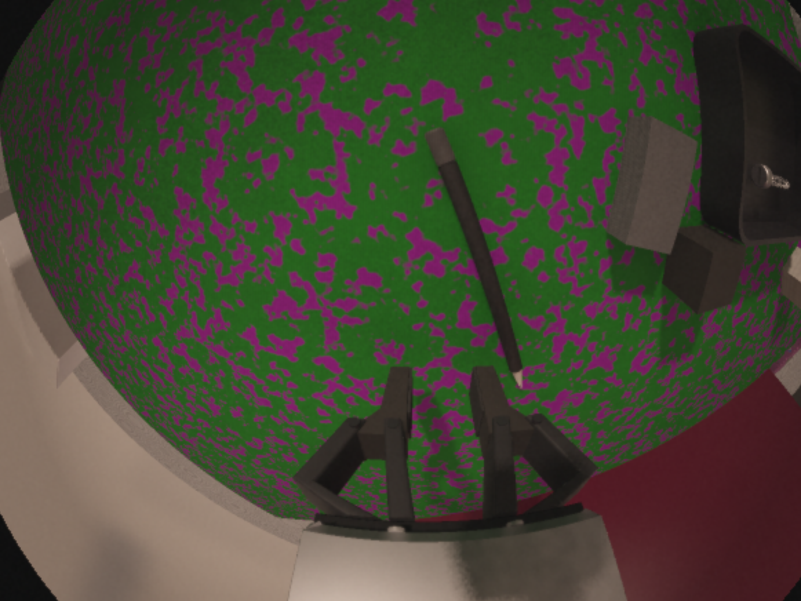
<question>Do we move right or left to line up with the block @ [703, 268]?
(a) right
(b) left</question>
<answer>(a) right</answer>
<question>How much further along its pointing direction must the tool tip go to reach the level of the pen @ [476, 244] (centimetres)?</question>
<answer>0.8 cm</answer>
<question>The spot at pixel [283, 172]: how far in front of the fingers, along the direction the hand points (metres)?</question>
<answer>0.016 m</answer>
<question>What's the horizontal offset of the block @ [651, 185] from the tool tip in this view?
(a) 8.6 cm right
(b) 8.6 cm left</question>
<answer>(a) 8.6 cm right</answer>
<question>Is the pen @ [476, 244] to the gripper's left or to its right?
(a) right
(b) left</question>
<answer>(a) right</answer>
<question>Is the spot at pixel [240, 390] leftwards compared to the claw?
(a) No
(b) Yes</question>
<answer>(b) Yes</answer>
